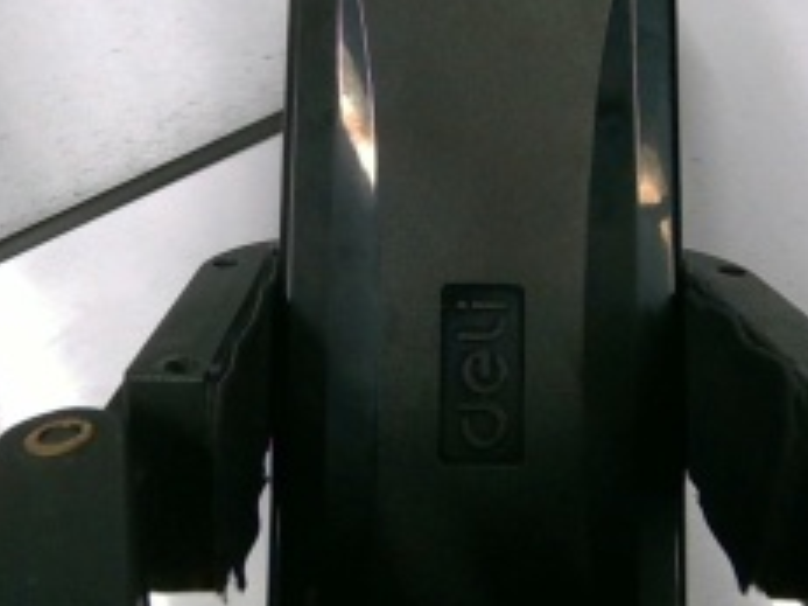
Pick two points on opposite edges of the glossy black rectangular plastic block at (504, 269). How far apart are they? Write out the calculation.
Actual size: about 4.2 cm
Endpoints: (285, 269), (673, 269)
Size in pixels = 673 - 285 = 388 px
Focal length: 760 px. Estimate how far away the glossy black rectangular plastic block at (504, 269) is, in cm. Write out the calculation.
Distance from the camera = focal length * actual size / size in pixels = 760 * 4.2 / 388 = 8.2 cm
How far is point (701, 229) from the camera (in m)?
0.129
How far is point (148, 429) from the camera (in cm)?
6.3
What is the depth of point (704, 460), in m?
0.077
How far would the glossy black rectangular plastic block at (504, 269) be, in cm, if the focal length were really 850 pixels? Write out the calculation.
Distance from the camera = focal length * actual size / size in pixels = 850 * 4.2 / 388 = 9.2 cm
